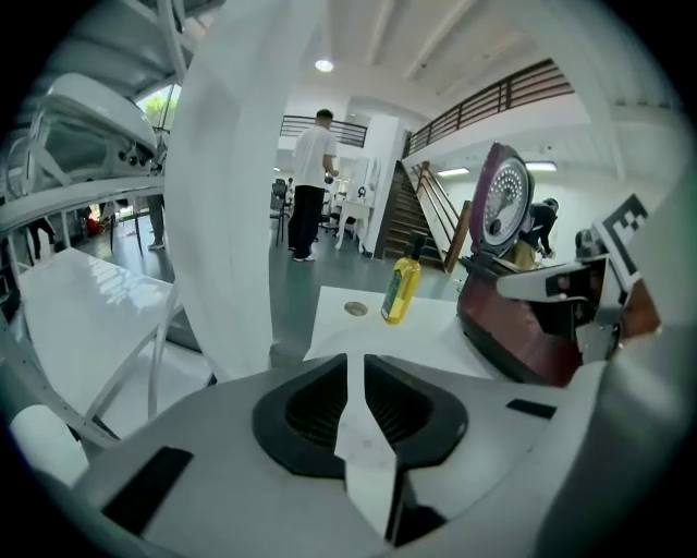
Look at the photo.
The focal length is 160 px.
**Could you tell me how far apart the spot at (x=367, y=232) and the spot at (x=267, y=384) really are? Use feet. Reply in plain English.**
About 8.3 ft, straight-line.

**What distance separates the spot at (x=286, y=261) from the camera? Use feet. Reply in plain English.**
6.2 ft from the camera.

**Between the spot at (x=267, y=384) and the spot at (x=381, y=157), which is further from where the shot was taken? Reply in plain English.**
Looks like the spot at (x=381, y=157).

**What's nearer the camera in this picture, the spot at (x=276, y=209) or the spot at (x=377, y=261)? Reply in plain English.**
The spot at (x=276, y=209) is nearer the lens.

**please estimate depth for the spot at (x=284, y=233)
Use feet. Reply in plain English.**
9.1 ft or so.

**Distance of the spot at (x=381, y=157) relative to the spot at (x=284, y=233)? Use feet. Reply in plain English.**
roughly 6.8 ft

